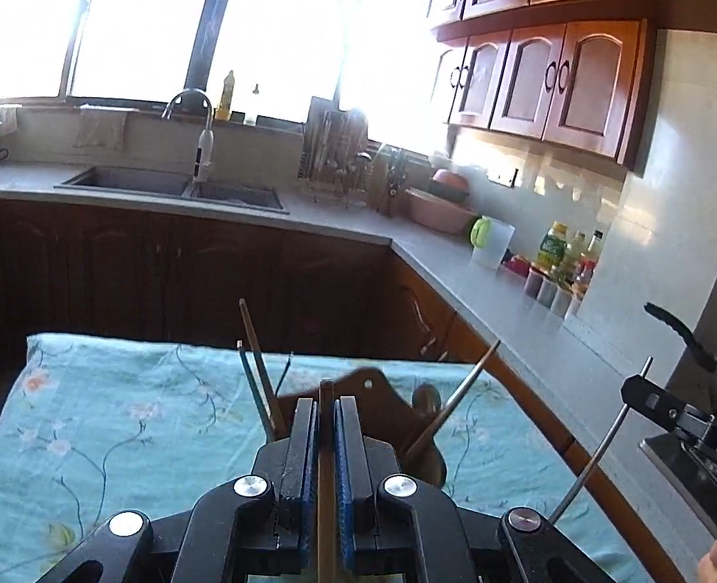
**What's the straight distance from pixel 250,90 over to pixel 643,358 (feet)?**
Somewhere around 5.6 feet.

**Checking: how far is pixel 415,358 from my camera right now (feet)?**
It's about 3.7 feet away.

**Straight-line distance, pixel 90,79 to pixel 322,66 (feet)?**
Roughly 3.7 feet in a straight line.

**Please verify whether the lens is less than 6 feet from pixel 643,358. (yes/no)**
yes

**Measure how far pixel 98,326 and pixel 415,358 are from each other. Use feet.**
Best guess: 3.4 feet.

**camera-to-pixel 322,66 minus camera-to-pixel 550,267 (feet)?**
Close to 1.6 feet.

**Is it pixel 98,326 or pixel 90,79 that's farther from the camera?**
It's pixel 90,79.

